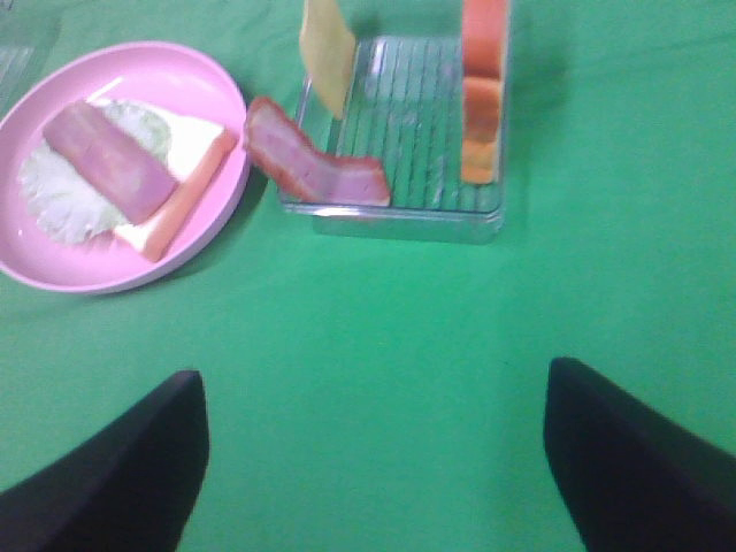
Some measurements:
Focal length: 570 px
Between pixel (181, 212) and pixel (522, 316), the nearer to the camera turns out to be pixel (522, 316).
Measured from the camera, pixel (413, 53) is 44.1 centimetres away.
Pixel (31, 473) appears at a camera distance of 35.5 centimetres.
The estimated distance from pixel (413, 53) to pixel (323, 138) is 10.0 centimetres.
